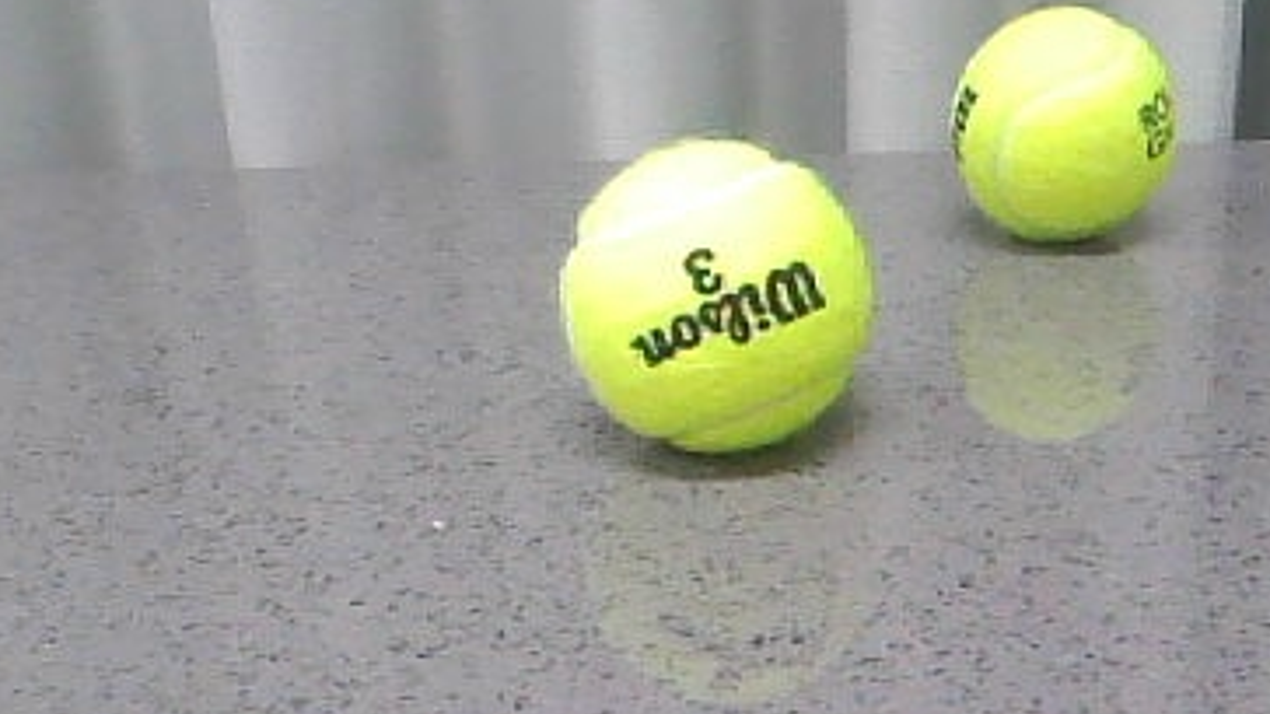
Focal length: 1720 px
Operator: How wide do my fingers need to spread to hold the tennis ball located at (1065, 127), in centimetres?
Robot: approximately 6.2 cm
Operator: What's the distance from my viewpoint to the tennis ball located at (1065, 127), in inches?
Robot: approximately 18.9 in
